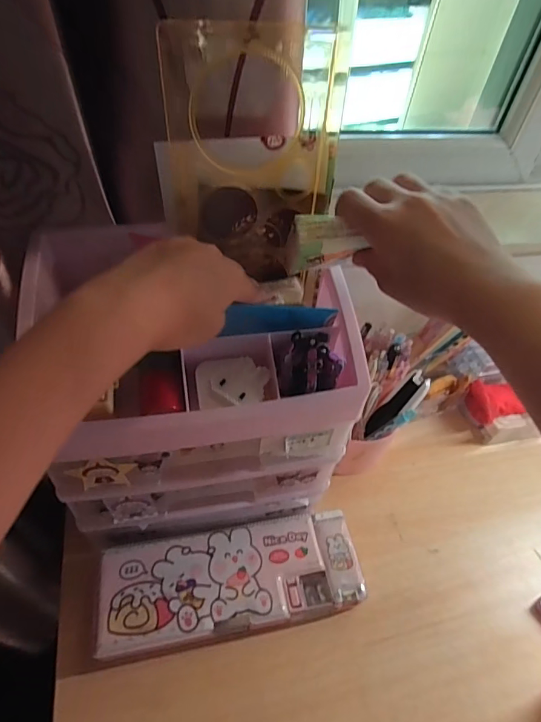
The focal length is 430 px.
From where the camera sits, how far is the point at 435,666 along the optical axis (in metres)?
0.396

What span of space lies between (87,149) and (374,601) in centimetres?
46.1

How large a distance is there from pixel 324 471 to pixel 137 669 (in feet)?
0.778

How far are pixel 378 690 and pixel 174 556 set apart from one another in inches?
8.49

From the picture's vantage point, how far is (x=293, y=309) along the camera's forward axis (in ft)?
1.007

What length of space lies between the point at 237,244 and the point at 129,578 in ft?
1.012

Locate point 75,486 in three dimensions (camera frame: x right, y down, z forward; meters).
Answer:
(-0.146, 0.094, 0.326)

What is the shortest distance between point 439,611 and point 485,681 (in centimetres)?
6.3

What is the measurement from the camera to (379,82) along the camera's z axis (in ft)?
6.820

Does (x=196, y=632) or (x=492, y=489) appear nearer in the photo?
(x=196, y=632)

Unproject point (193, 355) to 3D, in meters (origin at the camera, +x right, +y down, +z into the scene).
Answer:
(-0.055, -0.004, 0.312)

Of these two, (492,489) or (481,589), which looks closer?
(481,589)

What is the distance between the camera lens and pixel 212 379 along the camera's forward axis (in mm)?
300

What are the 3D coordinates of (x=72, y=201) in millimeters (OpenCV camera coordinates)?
(-143, -116, 316)

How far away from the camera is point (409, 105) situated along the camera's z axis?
2.098m

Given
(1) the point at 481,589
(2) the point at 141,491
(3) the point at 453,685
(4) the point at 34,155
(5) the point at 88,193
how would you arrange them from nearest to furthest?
(4) the point at 34,155 < (5) the point at 88,193 < (2) the point at 141,491 < (3) the point at 453,685 < (1) the point at 481,589

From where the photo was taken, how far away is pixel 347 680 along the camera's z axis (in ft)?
1.270

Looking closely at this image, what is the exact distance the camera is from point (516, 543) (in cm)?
48.4

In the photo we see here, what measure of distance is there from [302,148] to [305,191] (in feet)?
0.082

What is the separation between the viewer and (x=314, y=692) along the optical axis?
1.250 feet

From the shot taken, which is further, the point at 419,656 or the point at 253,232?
the point at 419,656

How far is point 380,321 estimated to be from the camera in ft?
1.584

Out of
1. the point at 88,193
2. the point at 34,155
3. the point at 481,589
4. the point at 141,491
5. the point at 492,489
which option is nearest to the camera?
the point at 34,155
